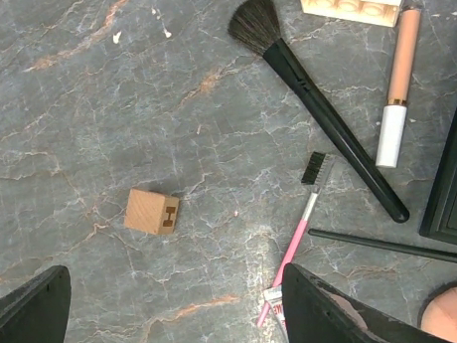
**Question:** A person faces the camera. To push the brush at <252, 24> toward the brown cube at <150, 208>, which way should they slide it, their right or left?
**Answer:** Right.

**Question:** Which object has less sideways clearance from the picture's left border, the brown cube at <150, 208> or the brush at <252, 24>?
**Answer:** The brown cube.

